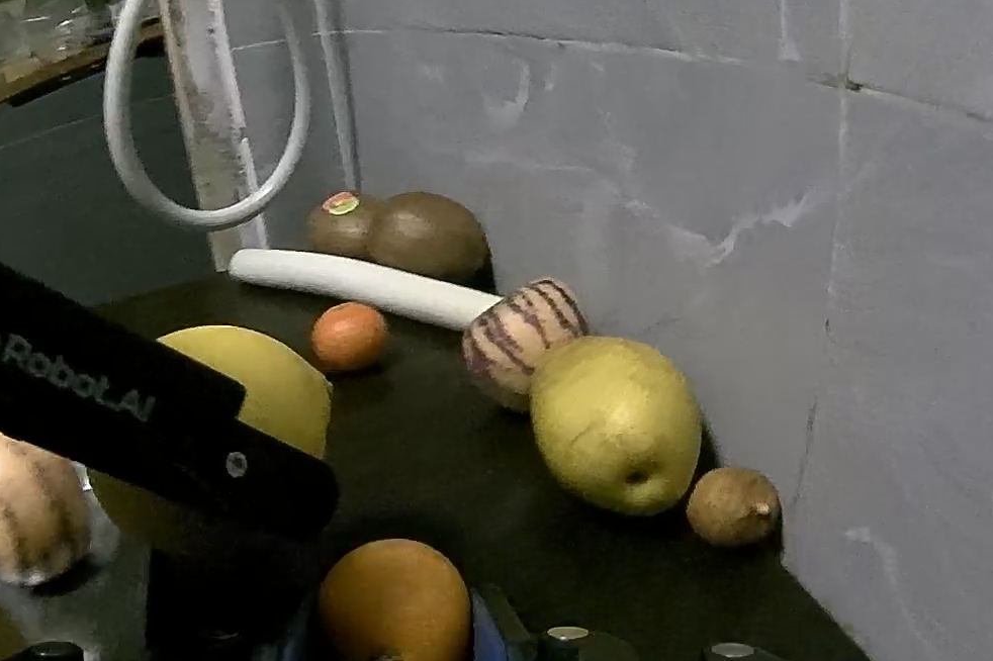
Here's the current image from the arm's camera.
The wider of the large yellow-green fruit seen at (617, 423) and the small brown fruit seen at (735, 506) in real life is the large yellow-green fruit.
The small orange fruit seen at (347, 338) sits, compared with the small brown fruit seen at (735, 506), to the left in the photo.
Along the camera's depth axis, the small brown fruit seen at (735, 506) relative to the small orange fruit seen at (347, 338) is closer.
versus the small orange fruit seen at (347, 338), the large yellow-green fruit seen at (617, 423) in camera depth: closer
